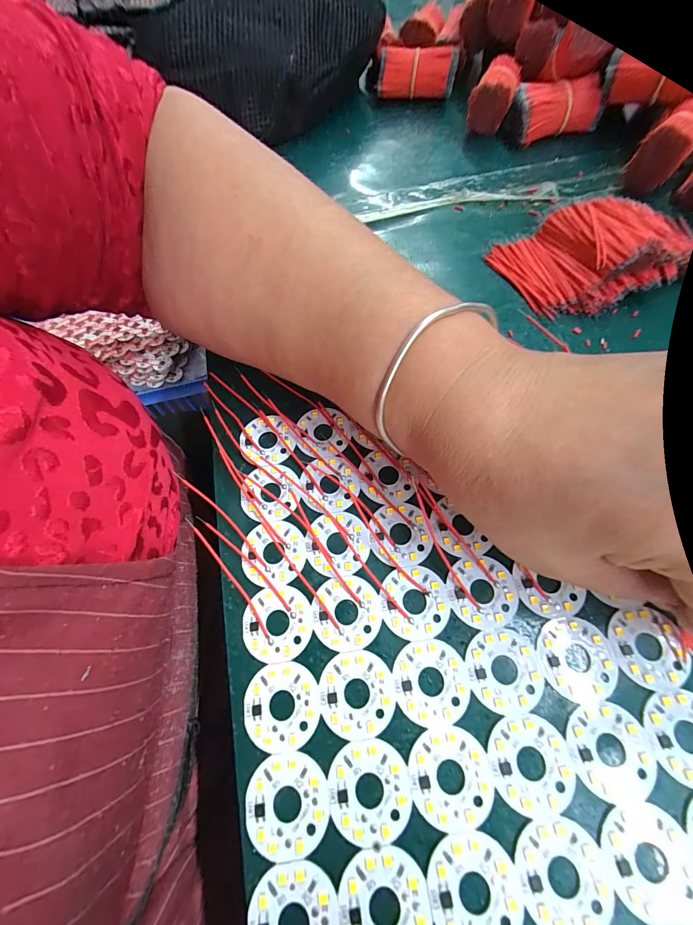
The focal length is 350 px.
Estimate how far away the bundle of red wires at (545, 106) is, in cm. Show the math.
Opposite edges: (503, 120), (603, 107)
Actual size ≈ 8.5 cm
Apparent size = √((603 − 503)² + (120 − 107)²) = 101 px
Distance from the camera = focal length × actual size / apparent size = 350 × 8.5 / 101 = 29.5 cm
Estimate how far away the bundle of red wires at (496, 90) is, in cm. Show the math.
Opposite edges: (512, 56), (473, 134)
Actual size ≈ 7.7 cm
Apparent size = √((512 − 473)² + (134 − 56)²) = 87 px
Distance from the camera = focal length × actual size / apparent size = 350 × 7.7 / 87 = 31.0 cm
